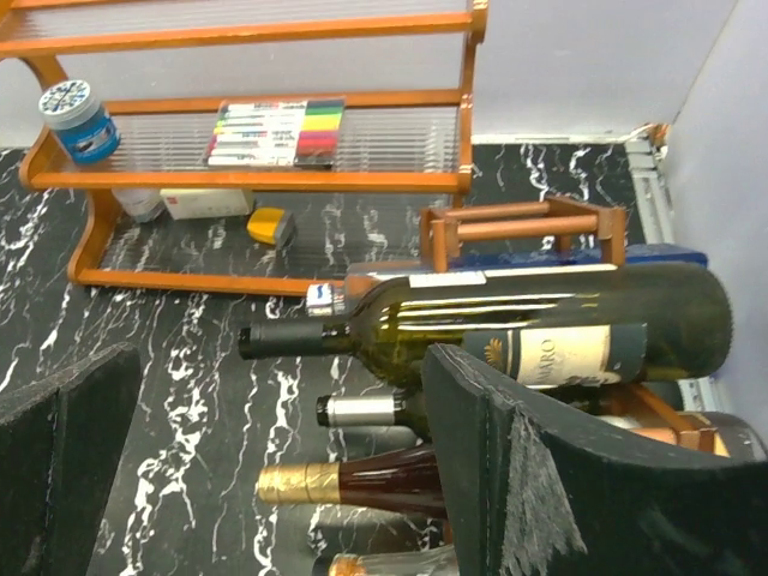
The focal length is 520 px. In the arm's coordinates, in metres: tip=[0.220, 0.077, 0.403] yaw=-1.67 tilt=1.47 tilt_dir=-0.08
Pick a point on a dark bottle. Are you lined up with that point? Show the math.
Dark bottle: at (388, 480)
Where the gripper would land if lowered vertically: (375, 552)
Error right in the image ≈ 0.021 m
Error up in the image ≈ 0.025 m
Image right, in the arm's axes = (cos(yaw), sin(yaw)) = (cos(-1.67), sin(-1.67)) = (-0.099, -0.995)
Image up, in the arm's axes = (-sin(yaw), cos(yaw)) = (0.995, -0.099)
Move = error right × image right + error up × image up = 0.021 × (-0.099, -0.995) + 0.025 × (0.995, -0.099) = (0.023, -0.023) m
Target = tip + move = (0.220, 0.077) + (0.023, -0.023) = (0.243, 0.054) m
Distance to move = √(0.023² + (-0.023)²) = 0.033 m
Lined up (within 0.02 m)? 0.033 ≥ 0.02, so no
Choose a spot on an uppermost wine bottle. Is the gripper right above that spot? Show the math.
Uppermost wine bottle: at (593, 324)
Where the gripper would land if lowered vertically: (375, 552)
Error right in the image ≈ 0.147 m
Error up in the image ≈ 0.080 m
Image right, in the arm's axes = (cos(yaw), sin(yaw)) = (cos(-1.67), sin(-1.67)) = (-0.099, -0.995)
Image up, in the arm's axes = (-sin(yaw), cos(yaw)) = (0.995, -0.099)
Move = error right × image right + error up × image up = 0.147 × (-0.099, -0.995) + 0.080 × (0.995, -0.099) = (0.065, -0.154) m
Target = tip + move = (0.220, 0.077) + (0.065, -0.154) = (0.285, -0.077) m
Distance to move = √(0.065² + (-0.154)²) = 0.167 m
Lined up (within 0.02 m)? 0.167 ≥ 0.02, so no
